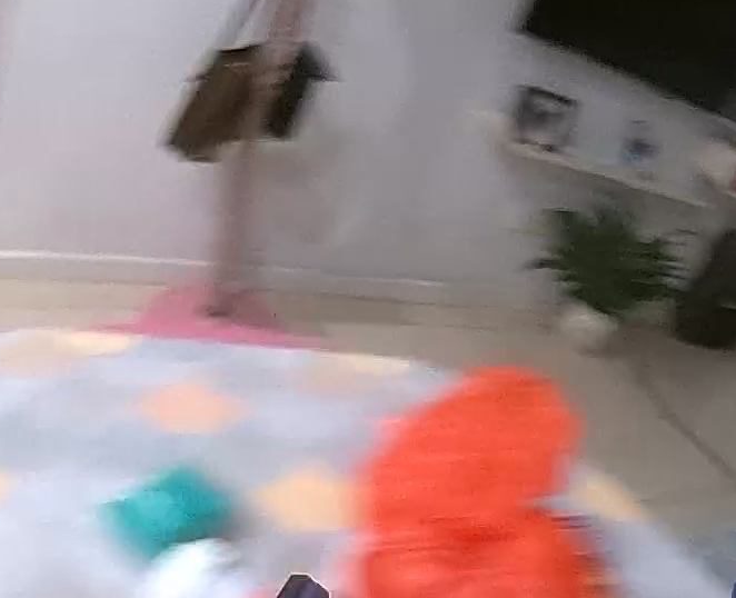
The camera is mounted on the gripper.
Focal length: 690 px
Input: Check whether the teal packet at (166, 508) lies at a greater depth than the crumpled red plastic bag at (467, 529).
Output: Yep
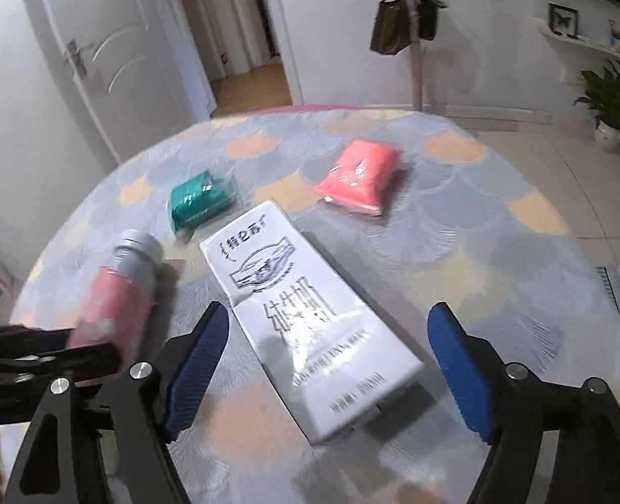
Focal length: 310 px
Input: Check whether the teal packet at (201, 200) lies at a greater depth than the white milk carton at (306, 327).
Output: Yep
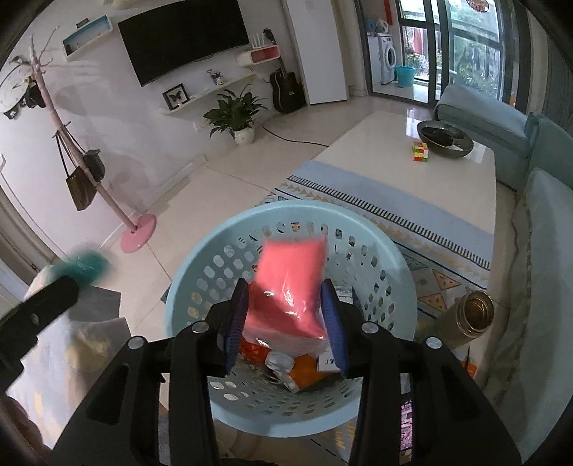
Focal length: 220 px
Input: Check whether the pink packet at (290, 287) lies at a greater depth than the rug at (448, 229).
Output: Nope
